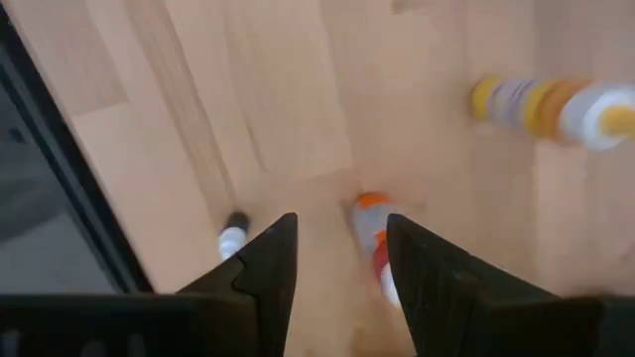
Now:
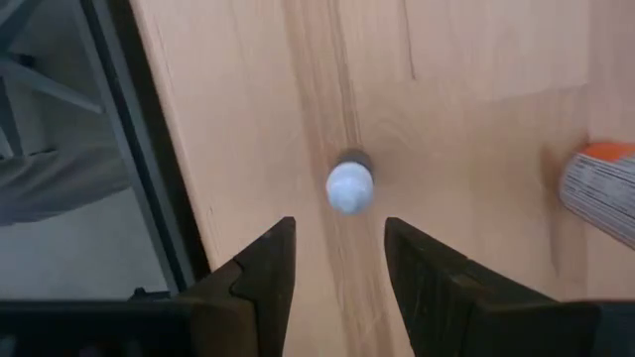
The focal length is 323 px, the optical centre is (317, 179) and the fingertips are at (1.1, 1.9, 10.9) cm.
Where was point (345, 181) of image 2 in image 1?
[228, 241]
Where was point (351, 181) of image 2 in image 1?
[231, 241]
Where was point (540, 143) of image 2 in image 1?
[338, 198]
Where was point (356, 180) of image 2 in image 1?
[234, 240]
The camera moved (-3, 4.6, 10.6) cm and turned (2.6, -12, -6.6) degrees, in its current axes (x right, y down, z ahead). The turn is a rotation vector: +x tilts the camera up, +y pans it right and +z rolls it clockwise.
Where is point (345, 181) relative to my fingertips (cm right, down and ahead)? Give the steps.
Same point in image 1: (228, 241)
Lens distortion: small
Without the rotation = (228, 241) rotated by (-2.6, 12, 6.6) degrees = (290, 247)
Parallax in y = 247 − 181 = 66 px
Pixels from centre = 247 − 179 = 68 px
Depth = (focal length × move down − pixels from centre × move ahead) / parallax = (323 × 4.6 − 68 × 10.6) / 66 = (1485.8 − 720.8) / 66 = 765 / 66 = 11.6 cm
Right of the camera = (x − centre x) × depth / focal length = (345 − 317) × 11.6 / 323 = 1.0 cm
Down from the camera = (y − centre y) × depth / focal length = (181 − 179) × 11.6 / 323 = 0.1 cm
Offset = (right, down, depth) − fingertips = (1.0, 0.1, 11.6) − (1.1, 1.9, 10.9) = (-0.1, -1.8, 0.7) cm
Between the fingers? maybe
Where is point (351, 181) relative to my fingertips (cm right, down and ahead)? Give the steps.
Same point in image 1: (231, 241)
Lens distortion: small
Without the rotation = (231, 241) rotated by (-2.6, 12, 6.6) degrees = (293, 248)
Parallax in y = 248 − 181 = 67 px
Pixels from centre = 248 − 179 = 69 px
Depth = (focal length × move down − pixels from centre × move ahead) / parallax = (323 × 4.6 − 69 × 10.6) / 67 = (1485.8 − 731.4) / 67 = 754.4 / 67 = 11.3 cm
Right of the camera = (x − centre x) × depth / focal length = (351 − 317) × 11.3 / 323 = 1.2 cm
Down from the camera = (y − centre y) × depth / focal length = (181 − 179) × 11.3 / 323 = 0.1 cm
Offset = (right, down, depth) − fingertips = (1.2, 0.1, 11.3) − (1.1, 1.9, 10.9) = (0.1, -1.8, 0.4) cm
Between the fingers? maybe
